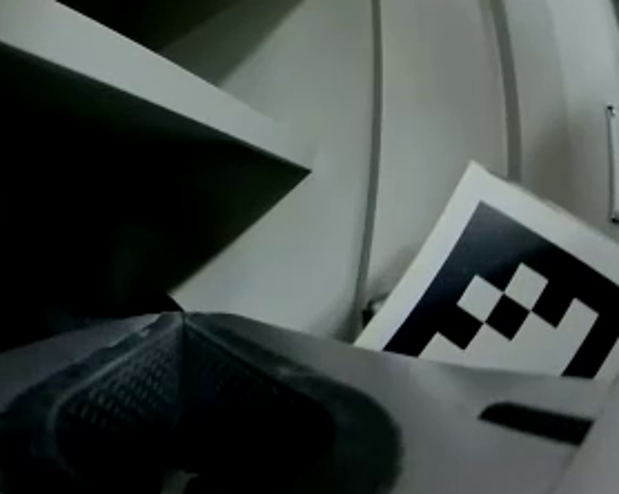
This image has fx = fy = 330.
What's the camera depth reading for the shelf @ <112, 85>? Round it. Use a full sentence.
As far as I can tell, the shelf @ <112, 85> is 9 centimeters from the camera.
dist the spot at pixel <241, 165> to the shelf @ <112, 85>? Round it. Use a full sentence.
The direct distance between the spot at pixel <241, 165> and the shelf @ <112, 85> works out to 19 centimeters.
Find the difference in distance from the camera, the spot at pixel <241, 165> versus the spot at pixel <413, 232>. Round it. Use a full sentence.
Measured from the camera, the spot at pixel <241, 165> sits behind the spot at pixel <413, 232> by 4 centimeters.
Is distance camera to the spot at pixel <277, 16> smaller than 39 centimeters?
Yes
